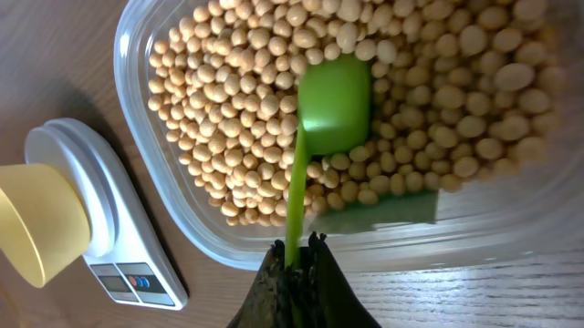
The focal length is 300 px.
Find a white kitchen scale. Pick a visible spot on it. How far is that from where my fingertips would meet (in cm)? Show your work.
Where the fingertips would meet: pixel (288, 271), depth ≈ 9.5 cm
White kitchen scale: pixel (124, 256), depth ≈ 29.9 cm
Ahead = object depth − fingertip depth = 29.9 − 9.5 = 20.4 cm
Right of the fingertips ≈ -16.7 cm
Down from the fingertips ≈ 6.1 cm
Straight-line distance = √(ahead² + right² + down²) = √(20.4² + (-16.7)² + 6.1²) = 27.1 cm
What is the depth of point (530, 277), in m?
0.136
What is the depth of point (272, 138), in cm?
11.8
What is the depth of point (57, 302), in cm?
57.5
